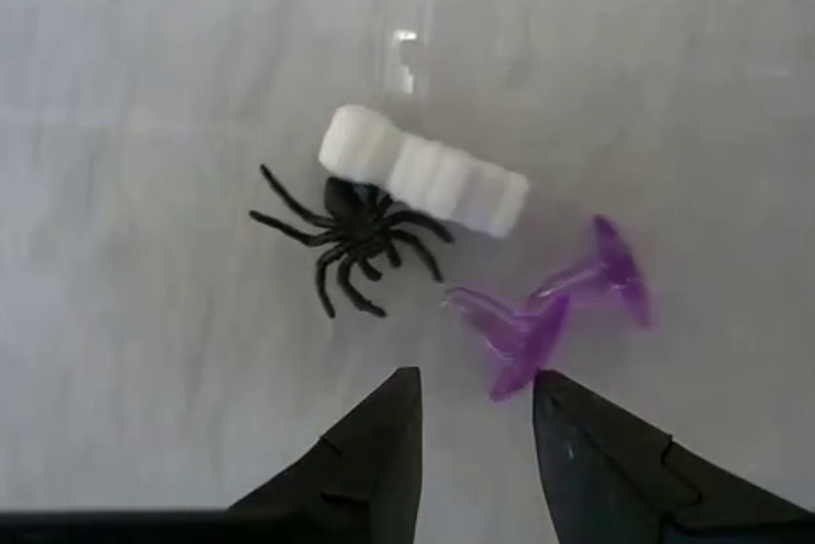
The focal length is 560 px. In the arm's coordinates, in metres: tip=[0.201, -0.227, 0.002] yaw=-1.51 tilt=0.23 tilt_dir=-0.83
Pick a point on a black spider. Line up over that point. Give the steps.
Black spider: at (364, 235)
Spot straight below the gripper: (472, 382)
Gap right in the picture ~ -0.021 m
Gap up in the picture ~ 0.031 m
Picture right, in the arm's axes = (cos(yaw), sin(yaw)) = (cos(-1.51), sin(-1.51)) = (0.061, -0.998)
Picture up, in the arm's axes = (-sin(yaw), cos(yaw)) = (0.998, 0.061)
Move = gap right * picture right + gap up * picture up = -0.021 * (0.061, -0.998) + 0.031 * (0.998, 0.061) = (0.030, 0.023) m
New position = tip + move = (0.201, -0.227) + (0.030, 0.023) = (0.231, -0.204) m
Length of the move = sqrt(0.030**2 + 0.023**2) = 0.038 m
Lined up before the move (within 0.02 m)? 0.038 >= 0.02, so no
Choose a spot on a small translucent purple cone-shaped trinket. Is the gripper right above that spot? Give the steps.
Small translucent purple cone-shaped trinket: at (603, 280)
Spot straight below the gripper: (472, 382)
Gap right in the picture ~ 0.026 m
Gap up in the picture ~ 0.021 m
Picture right, in the arm's axes = (cos(yaw), sin(yaw)) = (cos(-1.51), sin(-1.51)) = (0.061, -0.998)
Picture up, in the arm's axes = (-sin(yaw), cos(yaw)) = (0.998, 0.061)
Move = gap right * picture right + gap up * picture up = 0.026 * (0.061, -0.998) + 0.021 * (0.998, 0.061) = (0.023, -0.025) m
New position = tip + move = (0.201, -0.227) + (0.023, -0.025) = (0.224, -0.252) m
Length of the move = sqrt(0.023**2 + (-0.025)**2) = 0.034 m
Lined up (within 0.02 m)? 0.034 >= 0.02, so no
